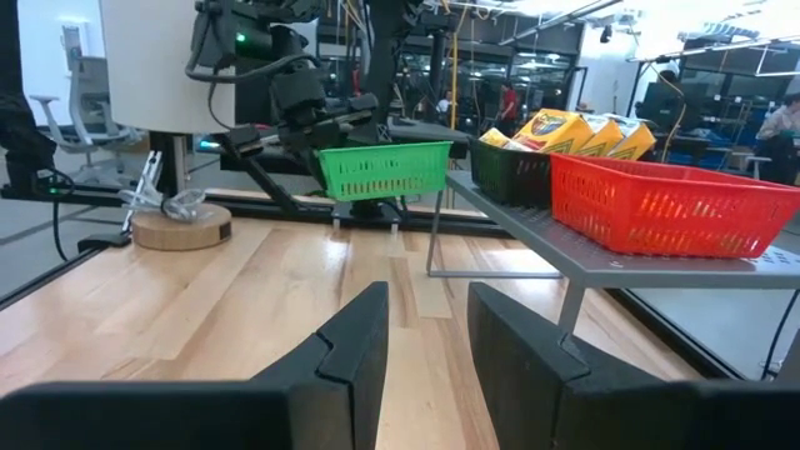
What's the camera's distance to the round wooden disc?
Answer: It's about 56.9 cm away.
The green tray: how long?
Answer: 14.5 cm.
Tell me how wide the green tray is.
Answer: Just about 6.0 cm.
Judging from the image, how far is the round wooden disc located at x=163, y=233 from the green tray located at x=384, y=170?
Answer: That's roughly 33.6 cm.
